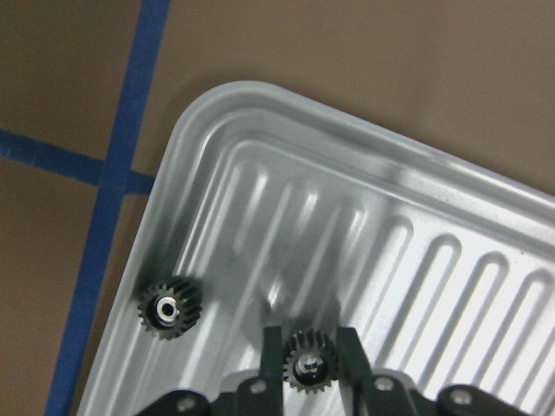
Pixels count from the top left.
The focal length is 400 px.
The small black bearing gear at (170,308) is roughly 2 cm across.
